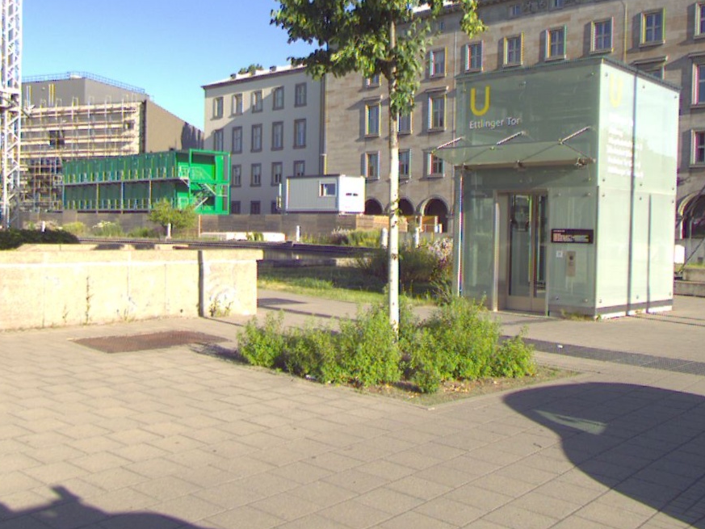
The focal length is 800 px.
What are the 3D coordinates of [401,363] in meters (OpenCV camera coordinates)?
(0.44, 0.88, 7.60)

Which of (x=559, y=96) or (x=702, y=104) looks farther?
(x=702, y=104)

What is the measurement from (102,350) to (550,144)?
866 centimetres

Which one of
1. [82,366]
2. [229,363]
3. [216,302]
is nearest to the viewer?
[82,366]

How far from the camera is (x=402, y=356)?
8509 mm

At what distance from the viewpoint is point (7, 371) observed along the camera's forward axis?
674 cm

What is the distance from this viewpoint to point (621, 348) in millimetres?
10095

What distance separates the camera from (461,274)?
50.6 ft

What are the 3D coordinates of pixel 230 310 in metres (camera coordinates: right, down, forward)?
(-1.80, 0.65, 11.71)

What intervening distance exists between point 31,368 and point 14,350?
983 millimetres

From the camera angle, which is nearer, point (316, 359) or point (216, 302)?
point (316, 359)

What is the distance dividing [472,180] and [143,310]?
7.30 meters

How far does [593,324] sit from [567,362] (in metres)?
3.87

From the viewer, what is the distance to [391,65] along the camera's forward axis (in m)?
8.49

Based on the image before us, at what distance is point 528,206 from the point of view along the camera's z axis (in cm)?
1572

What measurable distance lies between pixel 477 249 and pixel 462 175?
136cm

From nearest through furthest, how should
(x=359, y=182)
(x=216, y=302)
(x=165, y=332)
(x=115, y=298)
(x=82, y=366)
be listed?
1. (x=82, y=366)
2. (x=165, y=332)
3. (x=115, y=298)
4. (x=216, y=302)
5. (x=359, y=182)

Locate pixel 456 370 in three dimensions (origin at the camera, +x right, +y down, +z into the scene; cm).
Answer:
(97, 97, 793)

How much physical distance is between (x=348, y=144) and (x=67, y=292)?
6803 centimetres

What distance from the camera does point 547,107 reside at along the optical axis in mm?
14403

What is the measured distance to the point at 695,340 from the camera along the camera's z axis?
36.4 ft

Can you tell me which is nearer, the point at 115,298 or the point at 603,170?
the point at 115,298

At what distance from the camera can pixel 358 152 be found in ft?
249
